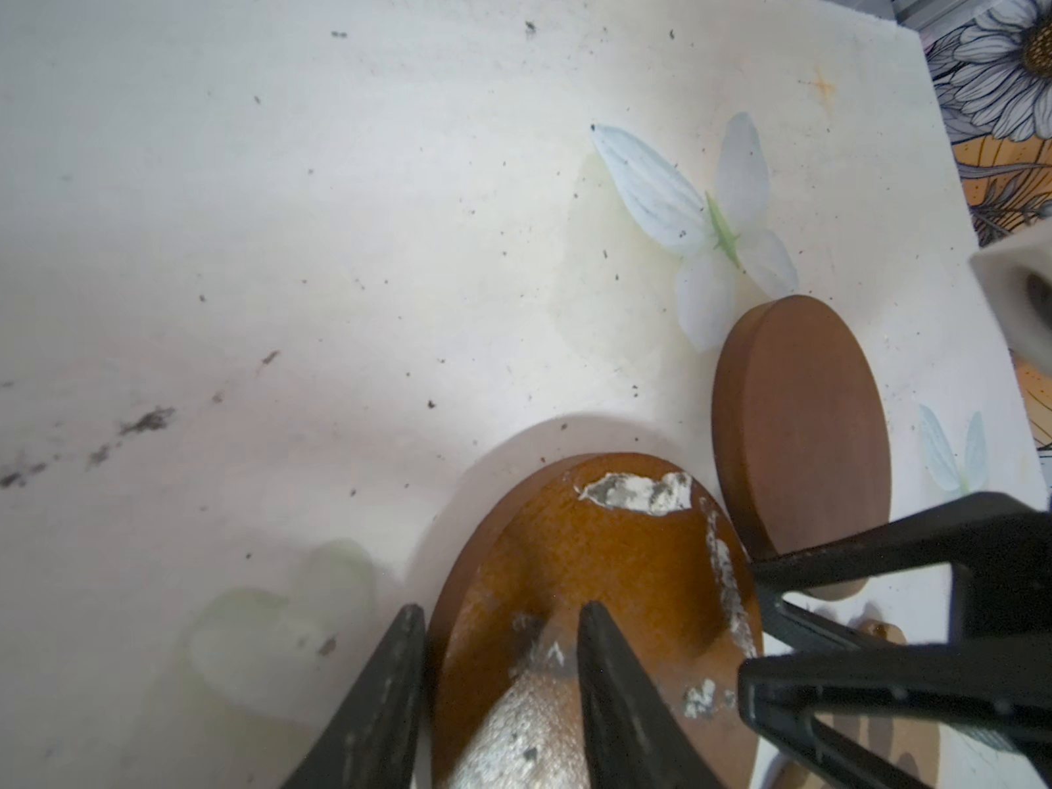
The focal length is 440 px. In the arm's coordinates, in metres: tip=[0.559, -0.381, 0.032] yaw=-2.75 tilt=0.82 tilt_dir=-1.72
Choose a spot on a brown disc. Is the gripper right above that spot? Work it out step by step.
Brown disc: pixel (556, 551)
Going straight down, the gripper lands at: (496, 634)
Gap right in the image ≈ 0.016 m
Gap up in the image ≈ 0.015 m
Image right, in the arm's axes = (cos(yaw), sin(yaw)) = (cos(-2.75), sin(-2.75)) = (-0.924, -0.382)
Image up, in the arm's axes = (-sin(yaw), cos(yaw)) = (0.382, -0.924)
Move = gap right × image right + gap up × image up = 0.016 × (-0.924, -0.382) + 0.015 × (0.382, -0.924) = (-0.009, -0.020) m
Target = tip + move = (0.559, -0.381) + (-0.009, -0.020) = (0.550, -0.401) m
Length of the move = √((-0.009)² + (-0.020)²) = 0.022 m
Lined up (within 0.02 m)? 0.022 ≥ 0.02, so no
